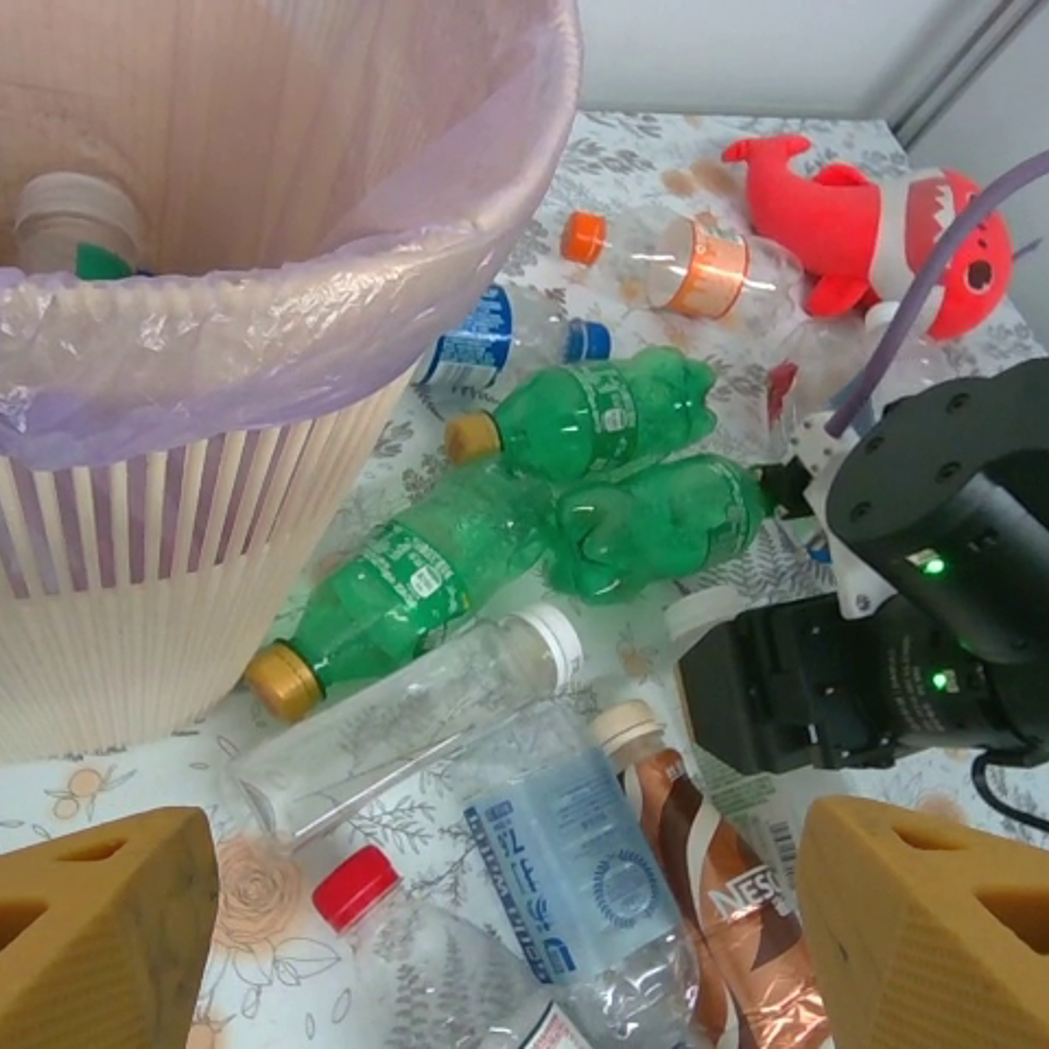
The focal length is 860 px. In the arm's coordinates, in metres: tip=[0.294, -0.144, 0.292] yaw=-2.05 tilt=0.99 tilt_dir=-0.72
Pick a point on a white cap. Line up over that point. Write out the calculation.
White cap: at (545, 617)
Where the gripper would land: (258, 959)
Error right in the image ~ 0.104 m
Error up in the image ~ 0.136 m
Image right, in the arm's axes = (cos(yaw), sin(yaw)) = (cos(-2.05), sin(-2.05)) = (-0.461, -0.887)
Image up, in the arm's axes = (-sin(yaw), cos(yaw)) = (0.887, -0.461)
Move = error right * image right + error up * image up = 0.104 * (-0.461, -0.887) + 0.136 * (0.887, -0.461) = (0.073, -0.155) m
Target = tip + move = (0.294, -0.144) + (0.073, -0.155) = (0.367, -0.299) m
Distance to move = sqrt(0.073**2 + (-0.155)**2) = 0.171 m
Lined up before moving (within 0.02 m)? 0.171 >= 0.02, so no
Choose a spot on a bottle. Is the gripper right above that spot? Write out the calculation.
Bottle: at (582, 420)
Where the gripper would land: (258, 959)
Error right in the image ~ 0.126 m
Error up in the image ~ 0.246 m
Image right, in the arm's axes = (cos(yaw), sin(yaw)) = (cos(-2.05), sin(-2.05)) = (-0.461, -0.887)
Image up, in the arm's axes = (-sin(yaw), cos(yaw)) = (0.887, -0.461)
Move = error right * image right + error up * image up = 0.126 * (-0.461, -0.887) + 0.246 * (0.887, -0.461) = (0.160, -0.225) m
Target = tip + move = (0.294, -0.144) + (0.160, -0.225) = (0.454, -0.369) m
Distance to move = sqrt(0.160**2 + (-0.225)**2) = 0.276 m
Lined up (within 0.02 m)? 0.276 >= 0.02, so no
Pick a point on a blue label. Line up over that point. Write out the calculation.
Blue label: at (470, 355)
Where the gripper would land: (258, 959)
Error right in the image ~ 0.069 m
Error up in the image ~ 0.282 m
Image right, in the arm's axes = (cos(yaw), sin(yaw)) = (cos(-2.05), sin(-2.05)) = (-0.461, -0.887)
Image up, in the arm's axes = (-sin(yaw), cos(yaw)) = (0.887, -0.461)
Move = error right * image right + error up * image up = 0.069 * (-0.461, -0.887) + 0.282 * (0.887, -0.461) = (0.218, -0.191) m
Target = tip + move = (0.294, -0.144) + (0.218, -0.191) = (0.512, -0.335) m
Distance to move = sqrt(0.218**2 + (-0.191)**2) = 0.290 m
Lined up before moving (within 0.02 m)? 0.290 >= 0.02, so no
